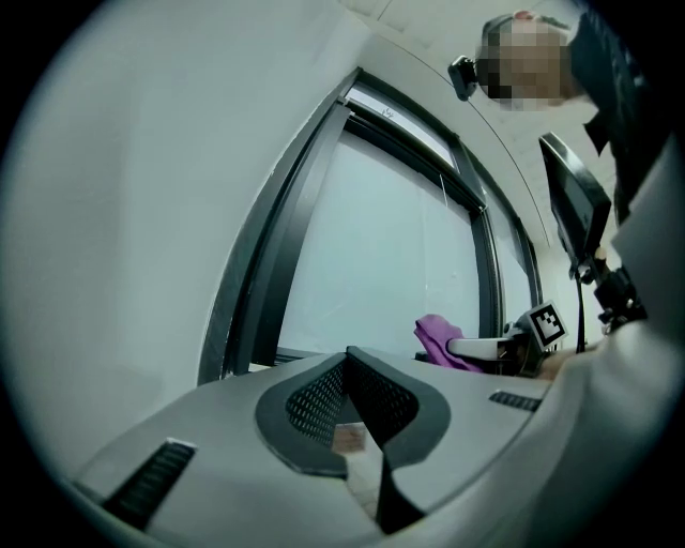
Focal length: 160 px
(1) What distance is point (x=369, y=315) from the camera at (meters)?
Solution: Roughly 0.374 m from the viewpoint.
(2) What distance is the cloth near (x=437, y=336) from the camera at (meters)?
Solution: Roughly 0.235 m from the viewpoint.
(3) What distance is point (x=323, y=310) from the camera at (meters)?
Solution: Roughly 0.332 m from the viewpoint.
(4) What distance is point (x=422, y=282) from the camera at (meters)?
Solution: Roughly 0.472 m from the viewpoint.
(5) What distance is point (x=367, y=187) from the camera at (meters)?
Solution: Roughly 0.465 m from the viewpoint.
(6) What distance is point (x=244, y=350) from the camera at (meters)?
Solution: Roughly 0.191 m from the viewpoint.
